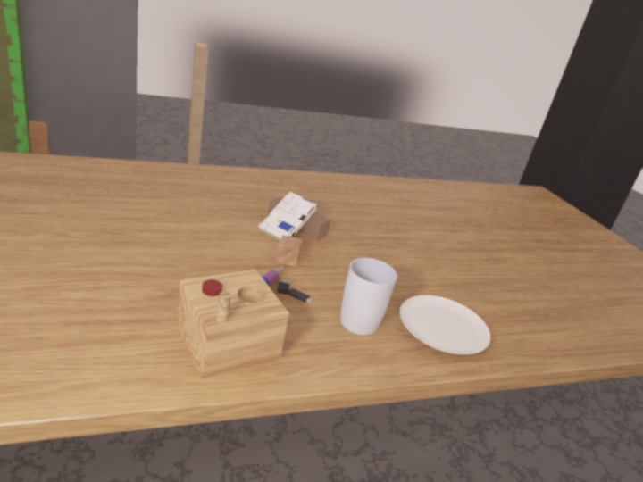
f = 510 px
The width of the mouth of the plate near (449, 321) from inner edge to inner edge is 13.9 cm.
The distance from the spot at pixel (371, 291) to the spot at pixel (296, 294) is 13.9 cm.
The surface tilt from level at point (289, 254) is 90 deg.
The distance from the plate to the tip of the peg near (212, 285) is 0.8 cm.
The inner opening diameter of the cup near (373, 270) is 6.4 cm.
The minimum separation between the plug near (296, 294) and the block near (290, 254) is 7.2 cm.
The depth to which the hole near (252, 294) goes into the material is 1.5 cm.
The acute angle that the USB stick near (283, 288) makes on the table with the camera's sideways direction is 85 deg.
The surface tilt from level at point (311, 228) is 90 deg.
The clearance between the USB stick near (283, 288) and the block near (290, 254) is 5.6 cm.
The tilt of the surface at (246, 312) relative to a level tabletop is 0 deg.
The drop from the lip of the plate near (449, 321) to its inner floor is 0.8 cm.
